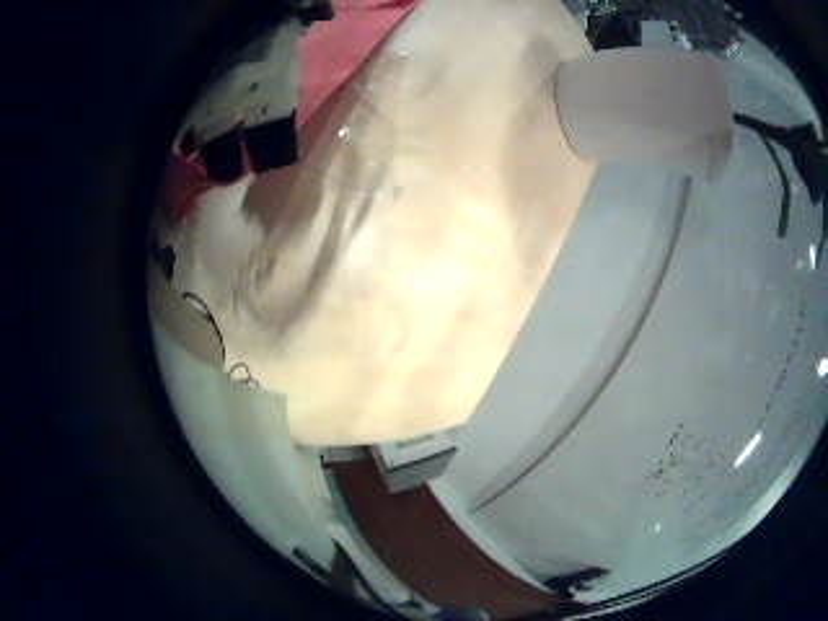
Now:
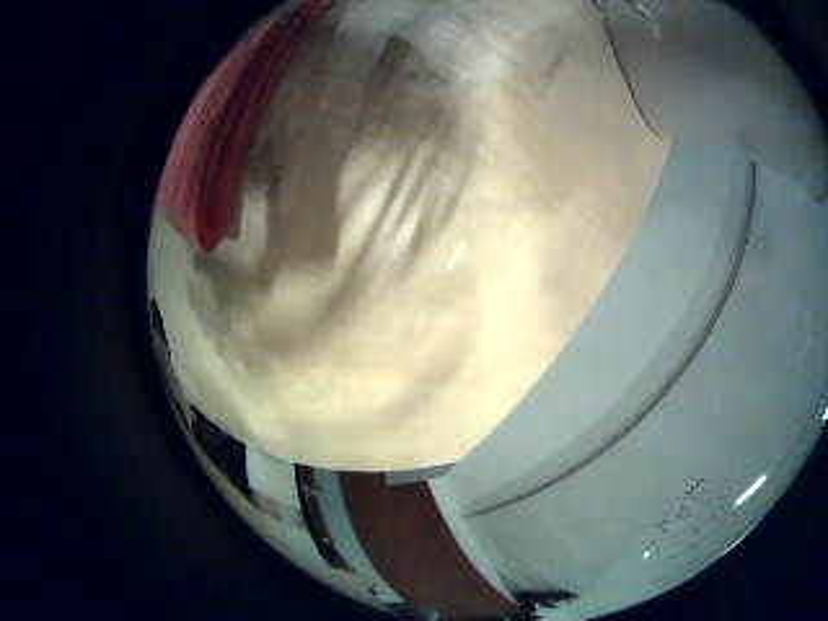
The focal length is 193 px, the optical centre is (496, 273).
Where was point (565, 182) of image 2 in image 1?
[526, 198]
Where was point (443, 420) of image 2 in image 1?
[461, 358]
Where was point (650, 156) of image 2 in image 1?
[579, 175]
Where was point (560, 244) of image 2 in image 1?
[525, 230]
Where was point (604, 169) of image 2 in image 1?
[547, 188]
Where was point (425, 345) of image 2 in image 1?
[460, 286]
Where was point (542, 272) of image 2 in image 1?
[517, 246]
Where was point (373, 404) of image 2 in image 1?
[421, 338]
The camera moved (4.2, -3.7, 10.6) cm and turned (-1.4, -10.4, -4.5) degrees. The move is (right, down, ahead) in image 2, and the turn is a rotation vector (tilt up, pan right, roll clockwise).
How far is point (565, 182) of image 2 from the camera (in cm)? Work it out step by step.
In image 1: (526, 198)
Lens distortion: too large to triangulate
Estimated depth ≈ 11.0 cm
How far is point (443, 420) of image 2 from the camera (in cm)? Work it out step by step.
In image 1: (461, 358)
Lens distortion: too large to triangulate
Estimated depth ≈ 16.5 cm
